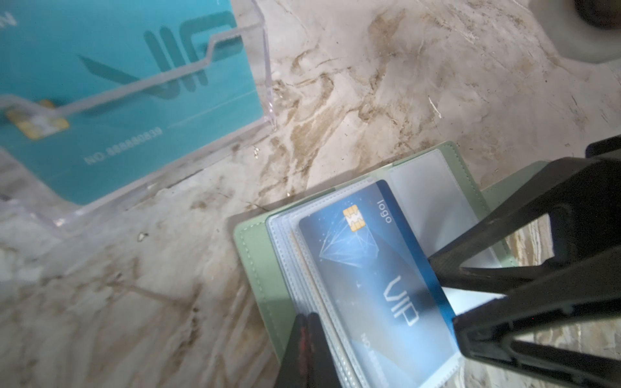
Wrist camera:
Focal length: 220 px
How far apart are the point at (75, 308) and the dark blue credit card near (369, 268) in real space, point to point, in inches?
about 4.7 in
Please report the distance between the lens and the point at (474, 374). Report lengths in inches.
about 4.8 in
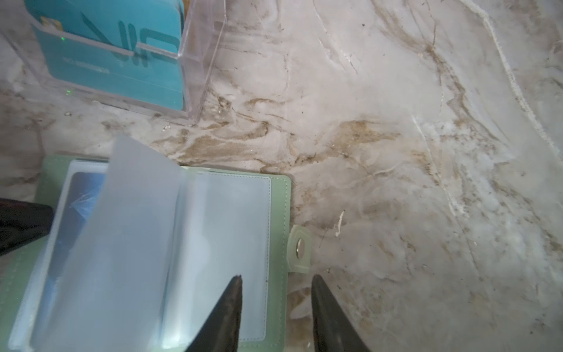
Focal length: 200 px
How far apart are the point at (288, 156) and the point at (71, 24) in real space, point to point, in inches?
about 5.9 in
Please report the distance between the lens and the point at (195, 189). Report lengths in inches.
about 5.1 in
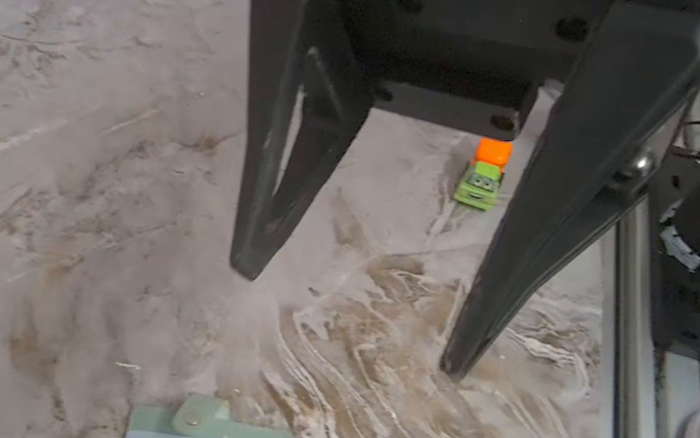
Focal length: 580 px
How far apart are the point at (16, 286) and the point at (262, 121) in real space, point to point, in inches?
about 12.3 in
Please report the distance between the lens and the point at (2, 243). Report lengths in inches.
about 16.0 in
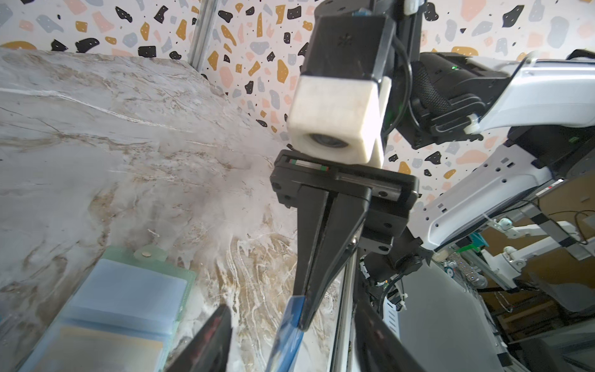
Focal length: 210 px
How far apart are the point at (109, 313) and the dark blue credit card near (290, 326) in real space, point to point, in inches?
about 8.2 in
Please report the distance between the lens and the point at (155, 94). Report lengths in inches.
about 19.5 in
